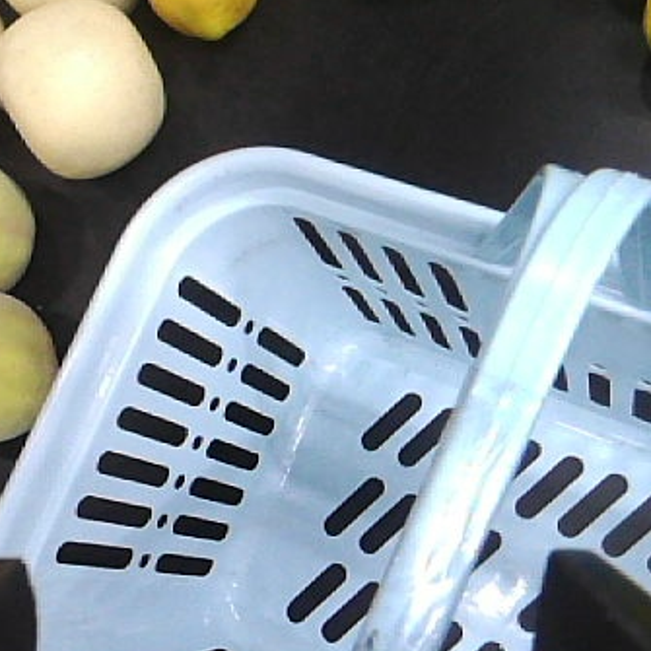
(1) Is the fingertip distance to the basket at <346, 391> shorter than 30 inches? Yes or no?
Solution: yes
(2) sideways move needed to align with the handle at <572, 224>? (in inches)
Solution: Probably 2.0 inches right.
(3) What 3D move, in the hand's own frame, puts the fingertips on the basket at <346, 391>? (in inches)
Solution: You'd move 1.2 inches right, 3.6 inches down and 11.7 inches forward.
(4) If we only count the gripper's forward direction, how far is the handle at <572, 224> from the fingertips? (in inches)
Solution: 2.6 inches or so.
